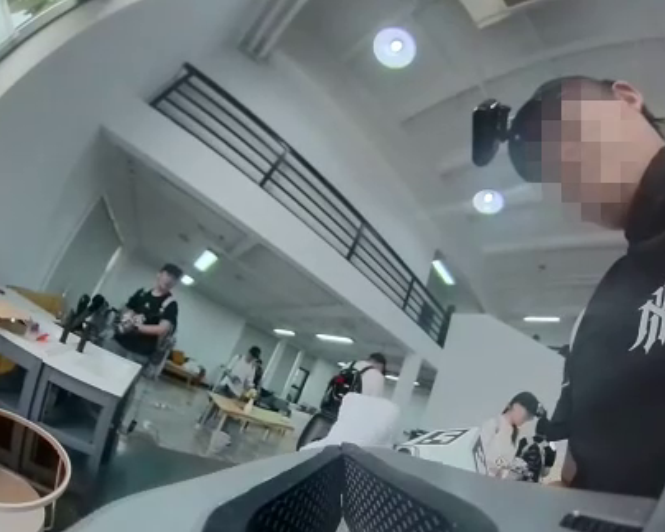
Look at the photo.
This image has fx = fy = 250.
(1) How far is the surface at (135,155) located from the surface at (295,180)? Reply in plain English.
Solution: The 3D distance between the surface at (135,155) and the surface at (295,180) comes to 1944 millimetres.
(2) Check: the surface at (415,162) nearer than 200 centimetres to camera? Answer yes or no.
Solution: No.
